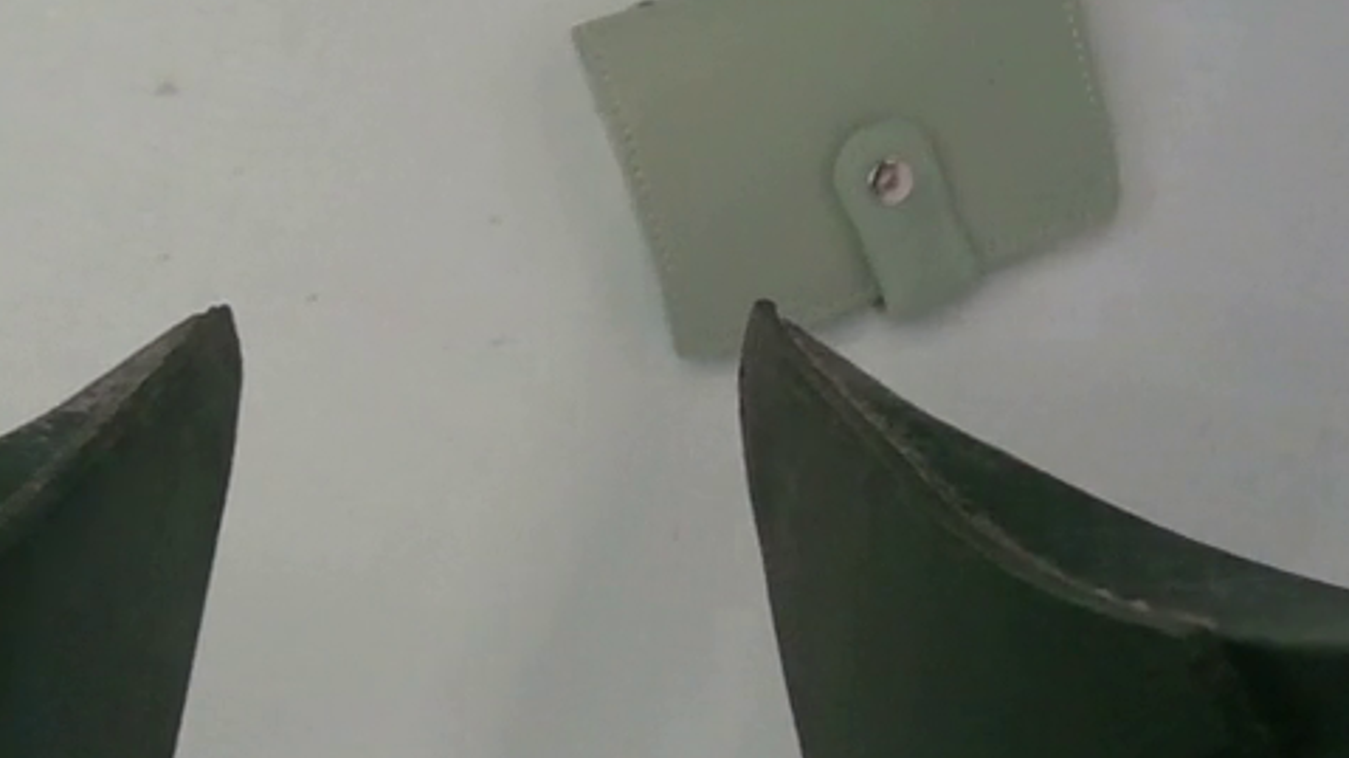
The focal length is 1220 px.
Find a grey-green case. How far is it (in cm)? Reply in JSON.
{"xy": [849, 102], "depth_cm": 26.6}
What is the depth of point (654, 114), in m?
0.260
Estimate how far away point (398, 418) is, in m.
0.267
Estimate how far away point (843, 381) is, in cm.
11.8
